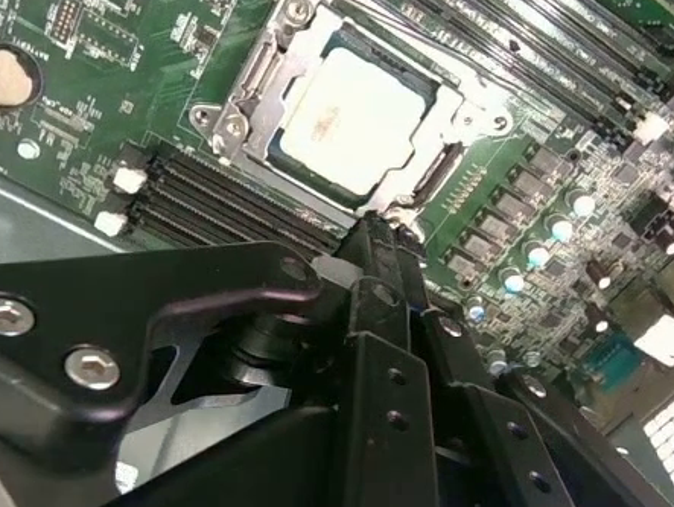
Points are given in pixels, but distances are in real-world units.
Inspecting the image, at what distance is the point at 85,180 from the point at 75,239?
24 mm

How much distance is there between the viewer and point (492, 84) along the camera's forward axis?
0.215 meters

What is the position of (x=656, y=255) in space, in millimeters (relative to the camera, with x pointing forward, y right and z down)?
(246, 131, 1)

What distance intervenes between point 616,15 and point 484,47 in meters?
0.044

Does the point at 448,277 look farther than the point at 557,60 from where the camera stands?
Yes

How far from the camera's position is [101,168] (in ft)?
0.770

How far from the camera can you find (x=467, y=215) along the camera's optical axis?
24.0 cm

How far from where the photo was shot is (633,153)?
20.8 centimetres

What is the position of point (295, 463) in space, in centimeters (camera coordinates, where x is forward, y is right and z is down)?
(7.6, -0.5, 2.7)

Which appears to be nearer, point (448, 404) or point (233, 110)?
point (448, 404)

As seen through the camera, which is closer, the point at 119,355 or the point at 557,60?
the point at 119,355

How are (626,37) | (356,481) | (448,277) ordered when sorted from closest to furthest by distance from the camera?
(356,481), (626,37), (448,277)

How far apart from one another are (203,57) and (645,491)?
0.614 ft

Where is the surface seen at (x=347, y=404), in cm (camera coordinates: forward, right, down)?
(8.3, 0.1, 2.1)

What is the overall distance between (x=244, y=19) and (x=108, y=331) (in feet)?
0.524

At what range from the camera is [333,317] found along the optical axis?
114 millimetres

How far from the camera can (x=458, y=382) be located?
103 mm

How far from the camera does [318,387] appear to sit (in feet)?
0.331

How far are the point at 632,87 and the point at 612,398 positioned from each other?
132 mm

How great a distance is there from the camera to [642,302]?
242 mm

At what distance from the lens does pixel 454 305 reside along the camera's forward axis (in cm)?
25.5

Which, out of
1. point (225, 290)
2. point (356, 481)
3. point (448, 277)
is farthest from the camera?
point (448, 277)
